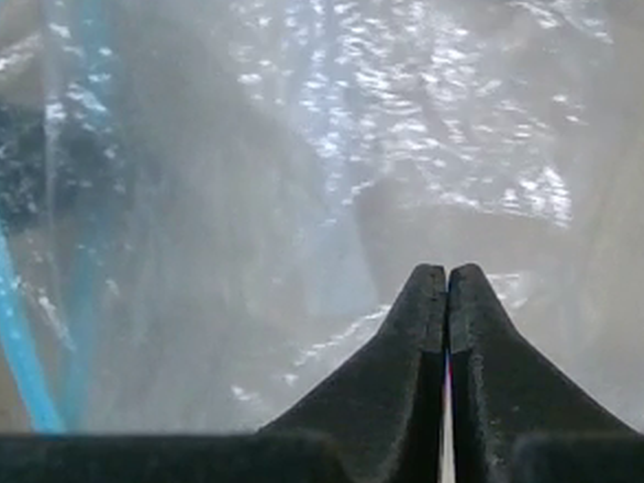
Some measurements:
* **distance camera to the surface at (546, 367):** 10 cm
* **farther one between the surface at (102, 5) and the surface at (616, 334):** the surface at (102, 5)
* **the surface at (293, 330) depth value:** 29 cm
